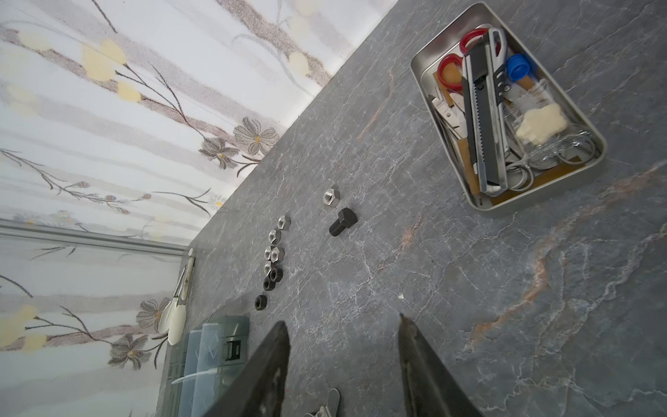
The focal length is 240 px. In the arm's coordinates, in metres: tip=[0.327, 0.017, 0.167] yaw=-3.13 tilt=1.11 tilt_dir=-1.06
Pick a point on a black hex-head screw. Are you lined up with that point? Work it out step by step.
Black hex-head screw: pixel (346, 220)
Spot straight below the gripper: (472, 324)
Offset right in the image ≈ -0.118 m
Offset up in the image ≈ 0.111 m
Image right, in the arm's axes = (cos(yaw), sin(yaw)) = (cos(-3.13), sin(-3.13)) = (-1.000, -0.012)
Image up, in the arm's axes = (-sin(yaw), cos(yaw)) = (0.012, -1.000)
Move = offset right × image right + offset up × image up = -0.118 × (-1.000, -0.012) + 0.111 × (0.012, -1.000) = (0.119, -0.110) m
Goal = tip + move = (0.327, 0.017) + (0.119, -0.110) = (0.446, -0.093) m
Length of the move = √(0.119² + (-0.110)²) = 0.162 m
Lined up (within 0.02 m)? 0.162 ≥ 0.02, so no
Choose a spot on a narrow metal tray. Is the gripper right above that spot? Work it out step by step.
Narrow metal tray: pixel (478, 16)
Spot straight below the gripper: (472, 324)
Offset right in the image ≈ 0.077 m
Offset up in the image ≈ 0.273 m
Image right, in the arm's axes = (cos(yaw), sin(yaw)) = (cos(-3.13), sin(-3.13)) = (-1.000, -0.012)
Image up, in the arm's axes = (-sin(yaw), cos(yaw)) = (0.012, -1.000)
Move = offset right × image right + offset up × image up = 0.077 × (-1.000, -0.012) + 0.273 × (0.012, -1.000) = (-0.074, -0.274) m
Goal = tip + move = (0.327, 0.017) + (-0.074, -0.274) = (0.253, -0.257) m
Length of the move = √((-0.074)² + (-0.274)²) = 0.284 m
Lined up (within 0.02 m)? 0.284 ≥ 0.02, so no
